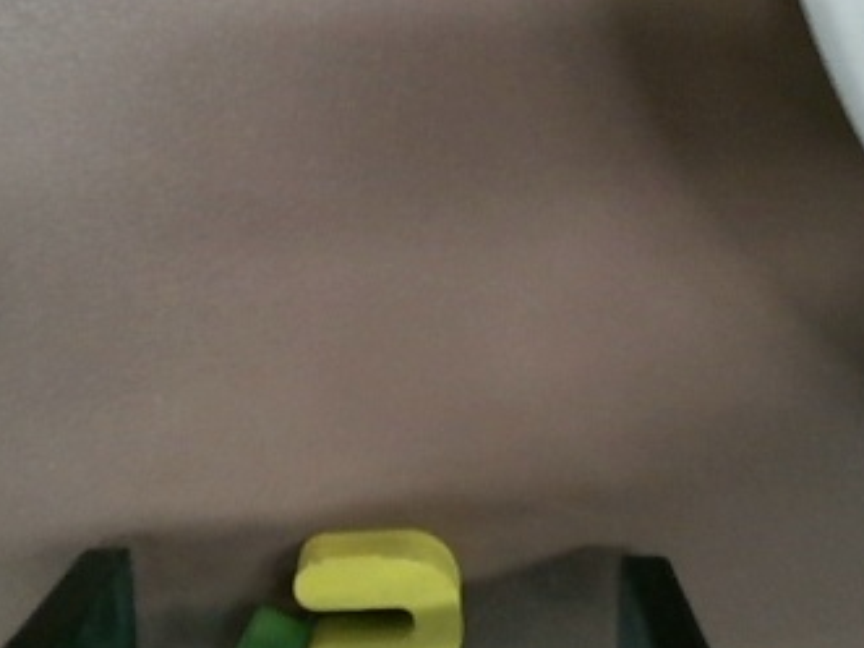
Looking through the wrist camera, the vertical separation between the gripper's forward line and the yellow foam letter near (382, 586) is 10 mm up.
